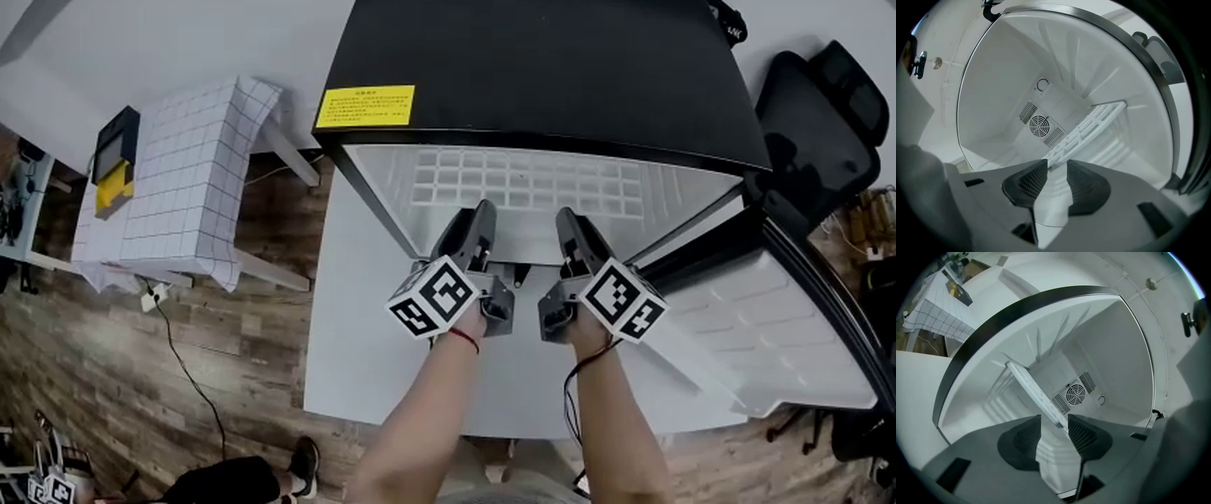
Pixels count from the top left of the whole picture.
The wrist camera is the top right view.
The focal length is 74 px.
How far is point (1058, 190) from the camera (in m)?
0.27
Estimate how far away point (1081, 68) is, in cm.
8.0
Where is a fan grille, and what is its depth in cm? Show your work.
Location: (1040, 125)
Endpoints: (1039, 115), (1039, 136)
Span in pixels = 136 - 115 = 21 px
Physical span ≈ 8.4 cm
Depth = focal length · physical span / span in pixels = 74 · 8.4 / 21 = 29.6 cm
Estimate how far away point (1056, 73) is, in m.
0.19
